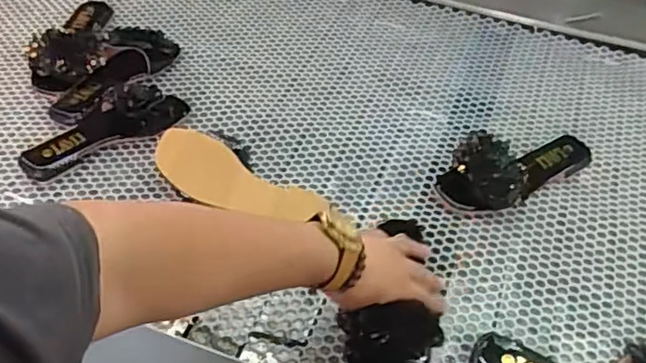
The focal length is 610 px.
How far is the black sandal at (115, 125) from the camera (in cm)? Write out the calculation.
Endpoints: (18, 164), (178, 97)
Actual span ≈ 25.0 cm
Span in the image = √((178 − 18)² + (164 − 97)²) = 173 px
Depth = focal length × actual span / span in the image = 610 × 25.0 / 173 = 88.2 cm
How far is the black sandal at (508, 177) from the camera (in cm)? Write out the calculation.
Endpoints: (452, 160), (592, 160)
Actual span ≈ 19.4 cm
Span in the image = 592 − 452 = 140 px
Depth = focal length × actual span / span in the image = 610 × 19.4 / 140 = 84.5 cm
